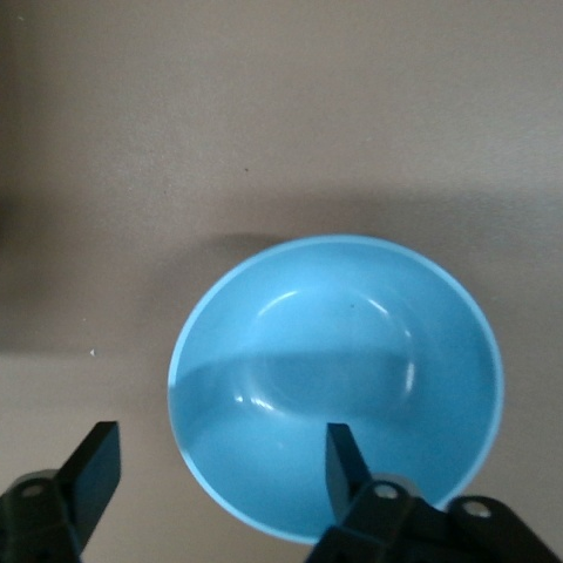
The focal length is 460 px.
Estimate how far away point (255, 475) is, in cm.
20.9
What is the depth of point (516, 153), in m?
0.21
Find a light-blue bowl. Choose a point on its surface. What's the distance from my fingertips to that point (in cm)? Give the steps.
Where the fingertips would meet: pixel (221, 458), depth ≈ 16.4 cm
Light-blue bowl: pixel (340, 374), depth ≈ 22.4 cm
Ahead = object depth - fingertip depth = 22.4 - 16.4 = 6.0 cm
Right of the fingertips ≈ 5.5 cm
Down from the fingertips ≈ -1.9 cm
Total distance = √(ahead² + right² + down²) = √(6.0² + 5.5² + (-1.9)²) = 8.4 cm
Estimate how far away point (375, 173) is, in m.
0.22
